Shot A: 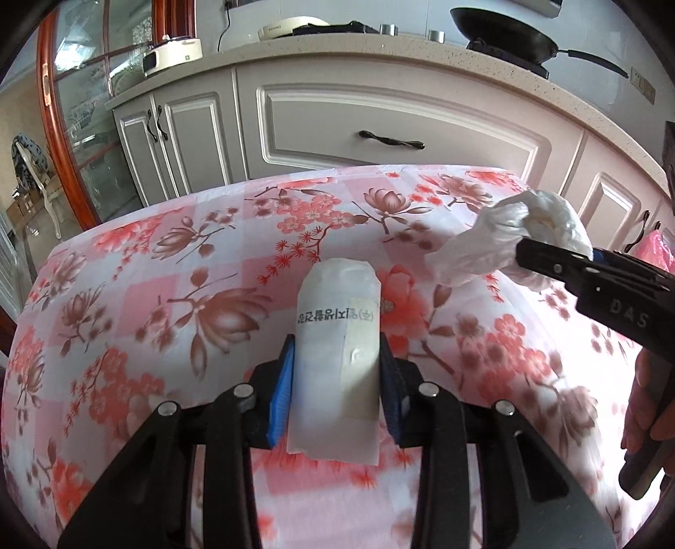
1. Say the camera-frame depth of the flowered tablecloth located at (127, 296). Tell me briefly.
Close to 0.171 metres.
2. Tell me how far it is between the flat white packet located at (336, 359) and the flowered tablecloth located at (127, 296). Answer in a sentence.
My estimate is 0.196 metres.
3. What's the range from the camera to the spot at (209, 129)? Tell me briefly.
Roughly 0.572 metres.
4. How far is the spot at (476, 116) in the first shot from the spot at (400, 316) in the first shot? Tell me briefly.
Close to 0.417 metres.
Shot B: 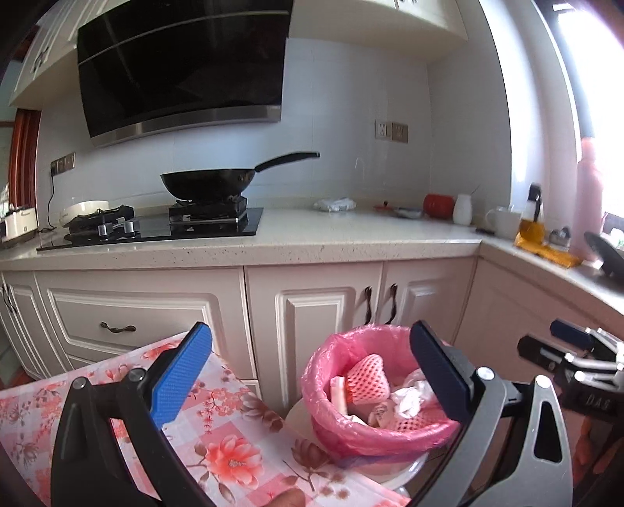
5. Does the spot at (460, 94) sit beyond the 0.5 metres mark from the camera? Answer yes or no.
Yes
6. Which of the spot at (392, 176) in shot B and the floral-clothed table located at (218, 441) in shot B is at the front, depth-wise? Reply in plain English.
Going with the floral-clothed table located at (218, 441) in shot B.
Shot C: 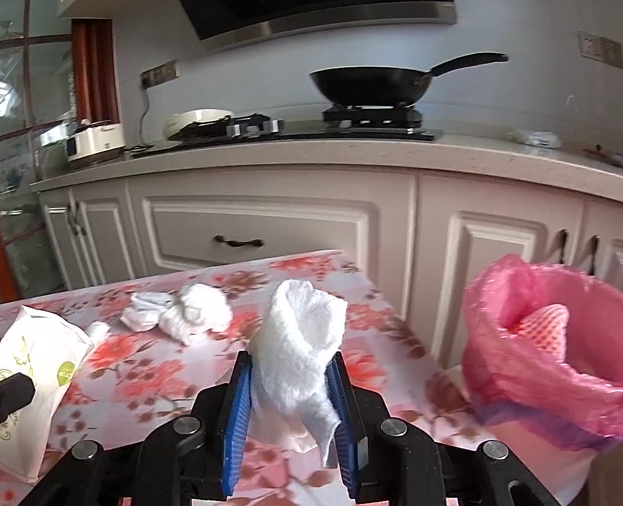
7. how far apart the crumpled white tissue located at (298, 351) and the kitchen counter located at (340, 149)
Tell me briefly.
About 0.484 metres, straight-line.
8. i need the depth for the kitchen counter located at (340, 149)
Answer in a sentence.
The camera is 0.534 metres from the kitchen counter located at (340, 149).
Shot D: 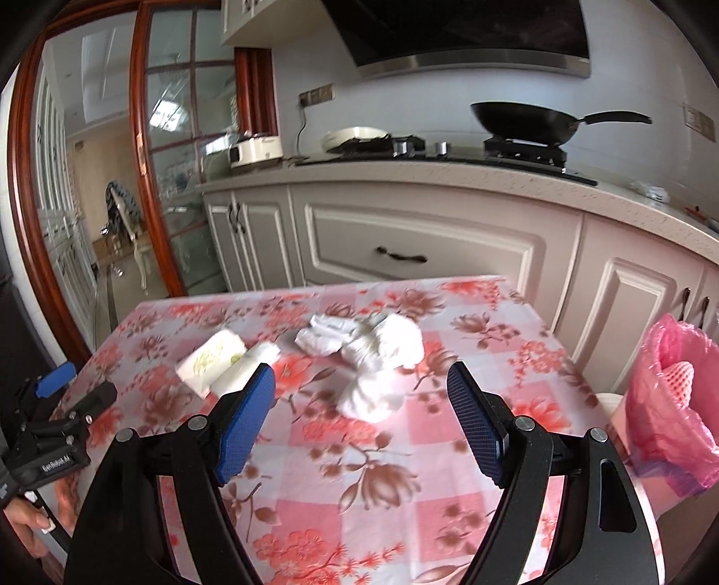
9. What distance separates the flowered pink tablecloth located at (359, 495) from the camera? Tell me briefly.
Roughly 0.186 metres.
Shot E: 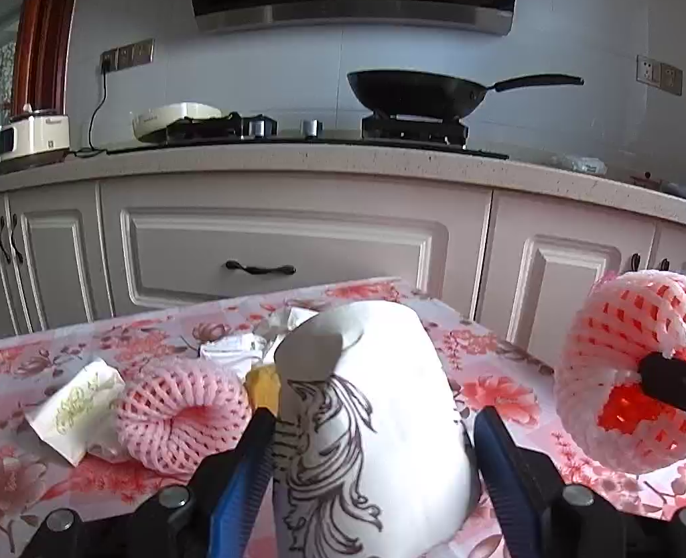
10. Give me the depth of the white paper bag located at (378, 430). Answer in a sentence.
The depth is 0.084 metres.
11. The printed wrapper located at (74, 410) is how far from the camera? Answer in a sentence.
The depth is 0.260 metres.
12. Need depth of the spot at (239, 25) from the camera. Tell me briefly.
1.046 metres or so.
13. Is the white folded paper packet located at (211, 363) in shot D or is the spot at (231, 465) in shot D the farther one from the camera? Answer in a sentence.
I'd go with the white folded paper packet located at (211, 363) in shot D.
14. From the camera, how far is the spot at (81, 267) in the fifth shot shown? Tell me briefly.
About 0.812 metres from the camera.
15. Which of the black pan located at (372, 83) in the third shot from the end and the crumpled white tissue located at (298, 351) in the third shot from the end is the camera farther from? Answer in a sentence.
The black pan is deeper.
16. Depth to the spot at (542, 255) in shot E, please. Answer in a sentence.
That's 0.605 metres.
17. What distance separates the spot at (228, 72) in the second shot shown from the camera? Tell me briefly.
Close to 0.641 metres.
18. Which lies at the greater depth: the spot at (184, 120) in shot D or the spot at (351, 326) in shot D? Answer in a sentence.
My answer is the spot at (184, 120) in shot D.
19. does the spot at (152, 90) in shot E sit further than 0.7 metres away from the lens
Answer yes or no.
Yes
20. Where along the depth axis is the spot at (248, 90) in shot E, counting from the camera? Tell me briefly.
About 1.170 metres.
